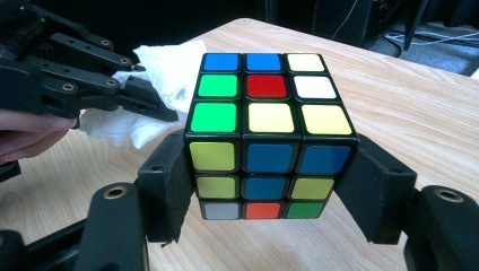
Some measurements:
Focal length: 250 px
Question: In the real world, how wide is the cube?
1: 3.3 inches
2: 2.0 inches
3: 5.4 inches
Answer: 2

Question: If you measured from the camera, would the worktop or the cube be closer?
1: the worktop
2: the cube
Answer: 2

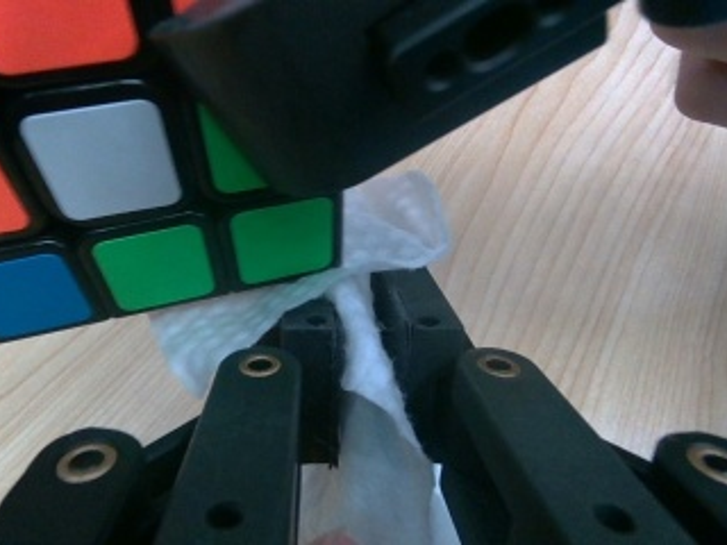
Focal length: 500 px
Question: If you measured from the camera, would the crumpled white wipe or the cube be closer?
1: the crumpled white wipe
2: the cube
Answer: 2

